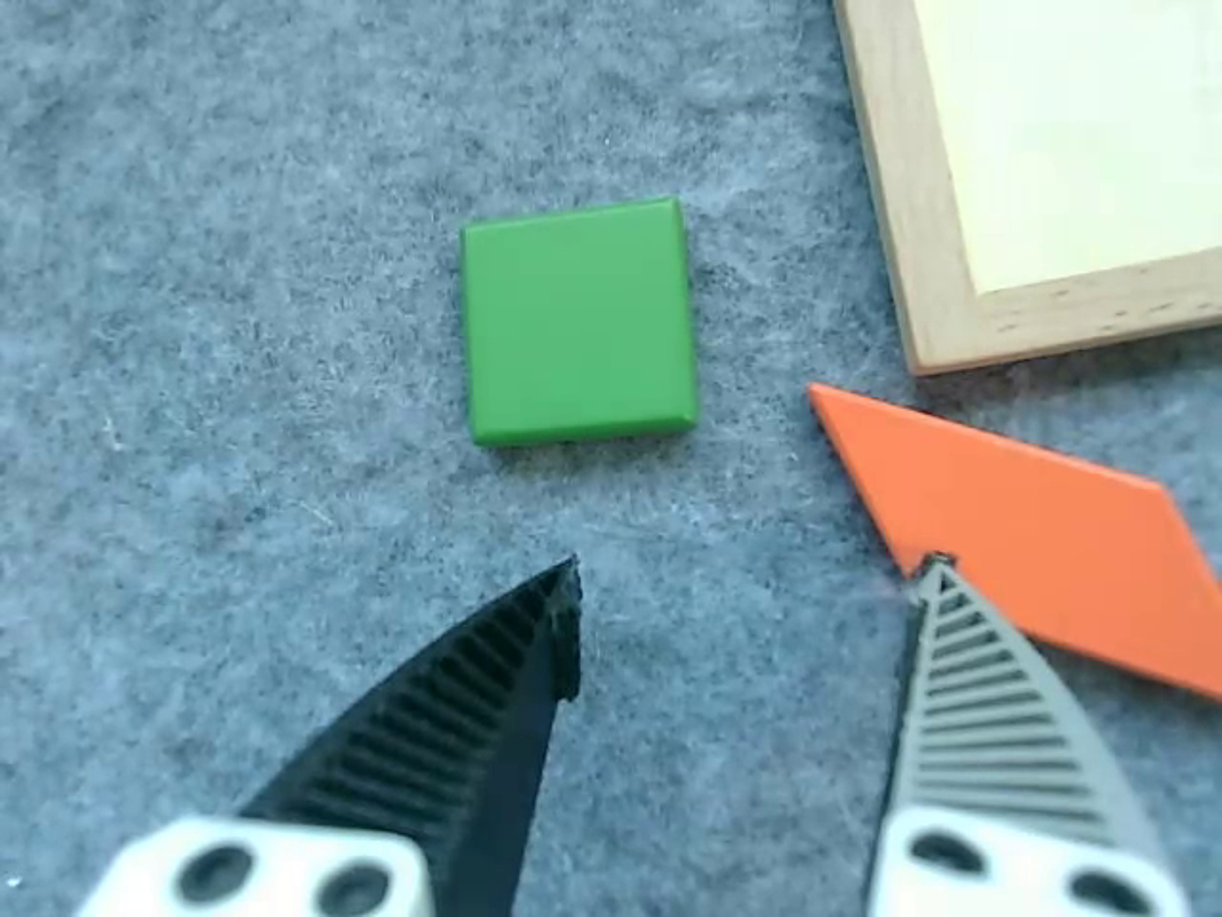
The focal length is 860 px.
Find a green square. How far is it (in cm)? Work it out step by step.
Location: (577, 319)
Edges: (464, 333), (692, 312)
Size in the image = √((692 - 464)² + (333 - 312)²) = 229 px
Actual size ≈ 3.5 cm
Distance from the camera = focal length · actual size / size in the image = 860 · 3.5 / 229 = 13.1 cm
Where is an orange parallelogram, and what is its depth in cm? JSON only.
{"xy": [1022, 535], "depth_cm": 11.8}
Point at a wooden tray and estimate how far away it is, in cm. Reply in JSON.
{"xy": [896, 209], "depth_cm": 12.5}
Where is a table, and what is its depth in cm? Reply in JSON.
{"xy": [231, 230], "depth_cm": 14.8}
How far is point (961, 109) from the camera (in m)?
0.129
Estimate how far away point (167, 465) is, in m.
0.146
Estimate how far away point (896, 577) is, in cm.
12.8
